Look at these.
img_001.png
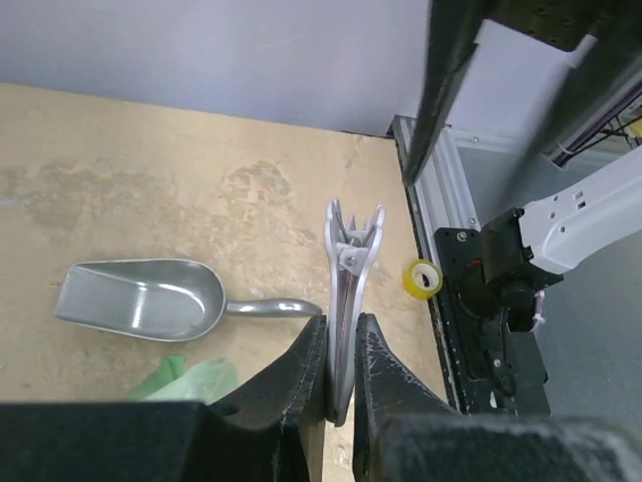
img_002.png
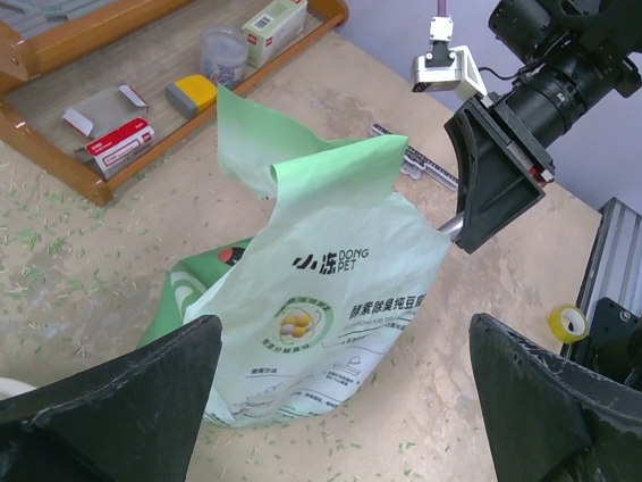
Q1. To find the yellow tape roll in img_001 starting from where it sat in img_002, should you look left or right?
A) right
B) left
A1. B

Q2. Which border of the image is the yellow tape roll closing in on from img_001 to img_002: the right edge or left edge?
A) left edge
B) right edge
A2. B

